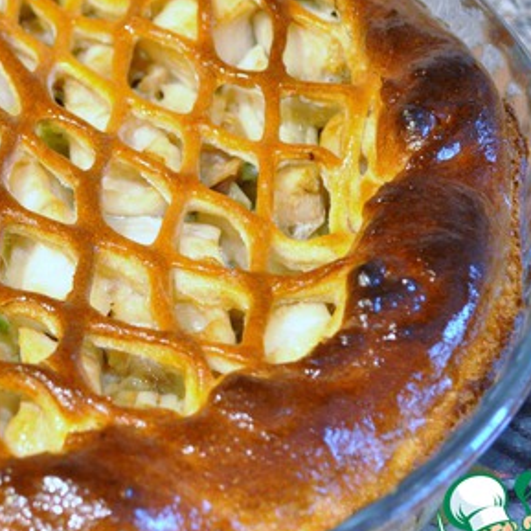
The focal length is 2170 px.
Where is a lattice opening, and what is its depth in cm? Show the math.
Location: (136, 377)
Opposite edges: (79, 355), (201, 401)
Apparent size = √((201 − 79)² + (401 − 355)²) = 130 px
Real size ≈ 3.0 cm
Distance = focal length × real size ÷ apparent size = 2170 × 3.0 ÷ 130 = 50.1 cm
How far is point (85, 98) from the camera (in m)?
0.565
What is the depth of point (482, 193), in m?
0.513
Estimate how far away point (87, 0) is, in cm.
58.6
